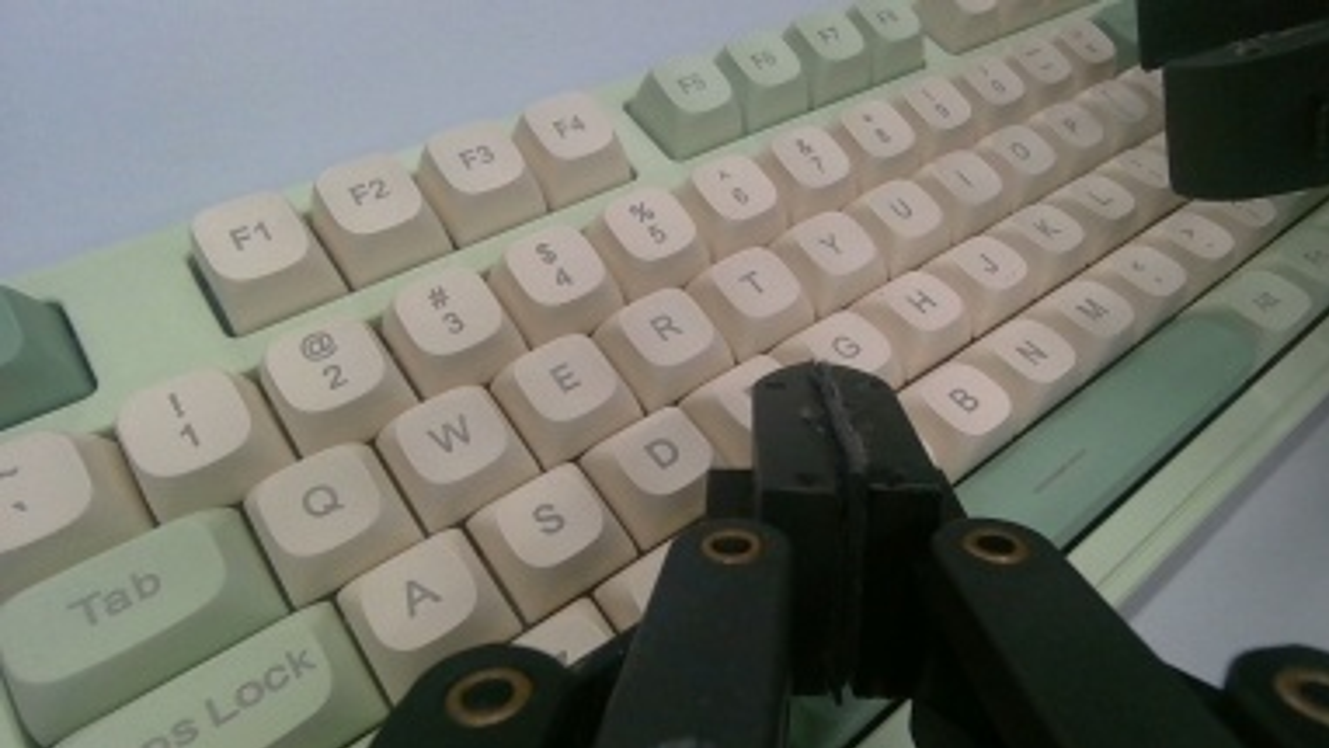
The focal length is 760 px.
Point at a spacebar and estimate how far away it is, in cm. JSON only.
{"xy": [1048, 485], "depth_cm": 12.0}
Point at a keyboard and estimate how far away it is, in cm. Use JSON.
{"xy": [356, 460], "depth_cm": 10.4}
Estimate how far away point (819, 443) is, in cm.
8.6
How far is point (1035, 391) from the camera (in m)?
0.129
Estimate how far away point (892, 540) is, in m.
0.076
